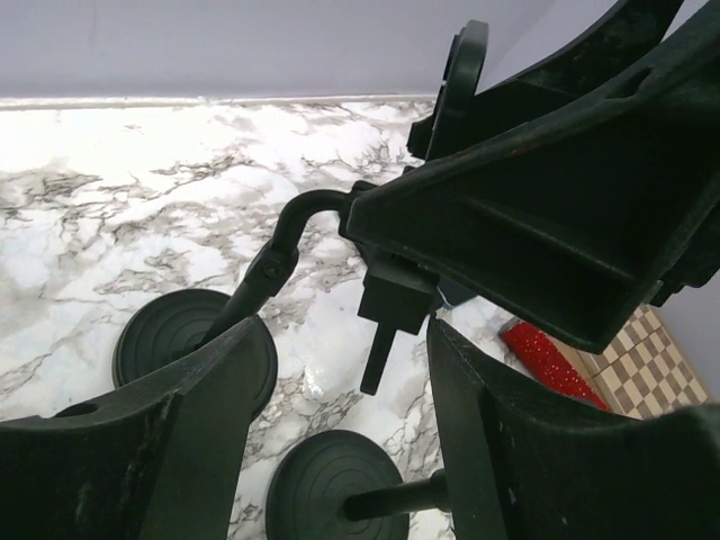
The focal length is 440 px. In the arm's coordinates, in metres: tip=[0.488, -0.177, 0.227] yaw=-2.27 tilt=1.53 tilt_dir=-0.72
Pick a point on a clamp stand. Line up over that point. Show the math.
Clamp stand: at (339, 488)
Going straight down, the gripper lands at: (199, 463)
Error right in the picture ≈ 0.096 m
Error up in the picture ≈ -0.008 m
Picture right, in the arm's axes = (cos(yaw), sin(yaw)) = (cos(-2.27), sin(-2.27)) = (-0.644, -0.765)
Picture up, in the arm's axes = (-sin(yaw), cos(yaw)) = (0.765, -0.644)
Move = error right × picture right + error up × picture up = 0.096 × (-0.644, -0.765) + (-0.008) × (0.765, -0.644) = (-0.068, -0.068) m
New position = tip + move = (0.488, -0.177) + (-0.068, -0.068) = (0.420, -0.245) m
Distance to move = √((-0.068)² + (-0.068)²) = 0.096 m
Lined up before moving (within 0.02 m)? 0.096 ≥ 0.02, so no
